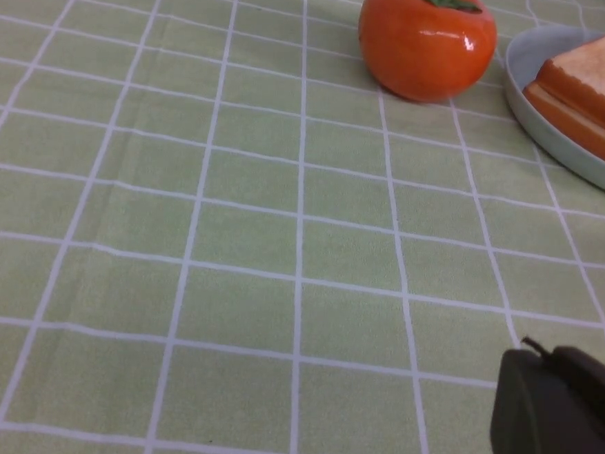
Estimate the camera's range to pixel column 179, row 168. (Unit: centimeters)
The depth is 28.1 cm.
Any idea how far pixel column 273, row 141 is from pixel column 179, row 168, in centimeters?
Looks like 5.4 cm.
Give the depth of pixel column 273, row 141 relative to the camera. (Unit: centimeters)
Close to 31.2 cm.
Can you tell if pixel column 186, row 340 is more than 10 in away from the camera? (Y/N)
N
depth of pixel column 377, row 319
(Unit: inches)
It's about 9.7 in away.
